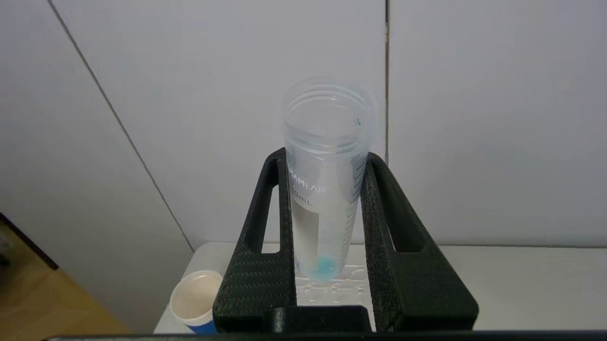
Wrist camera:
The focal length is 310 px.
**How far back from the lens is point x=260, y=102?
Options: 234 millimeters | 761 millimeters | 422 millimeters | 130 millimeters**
422 millimeters

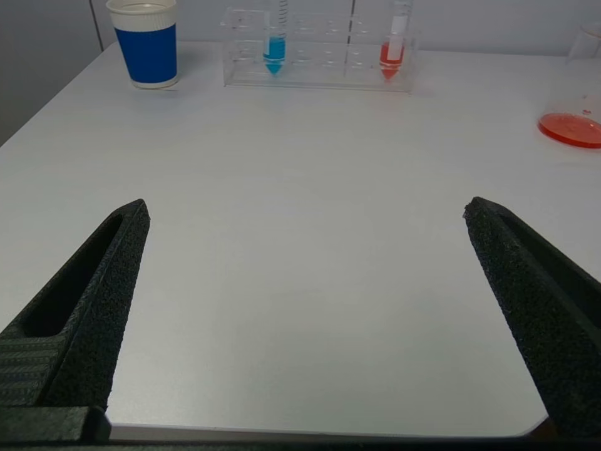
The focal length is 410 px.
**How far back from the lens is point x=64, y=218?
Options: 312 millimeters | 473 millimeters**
312 millimeters

